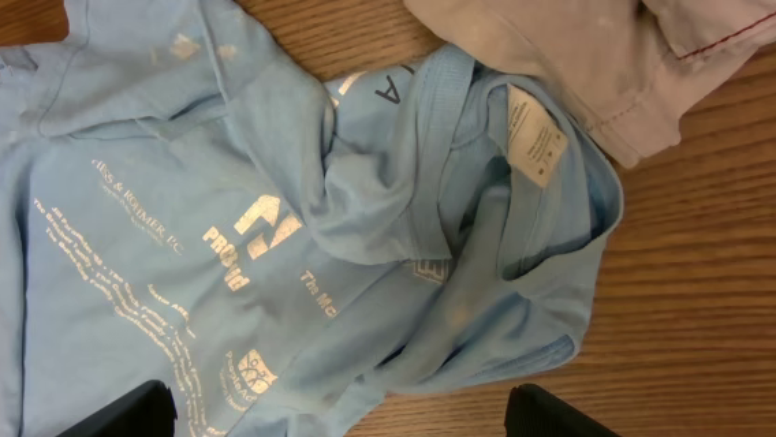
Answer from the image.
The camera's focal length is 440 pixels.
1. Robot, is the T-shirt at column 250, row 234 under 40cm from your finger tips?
Yes.
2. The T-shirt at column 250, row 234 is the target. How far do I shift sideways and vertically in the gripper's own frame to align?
Left by 5.8cm, down by 4.2cm.
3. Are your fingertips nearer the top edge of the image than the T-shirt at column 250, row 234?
No.
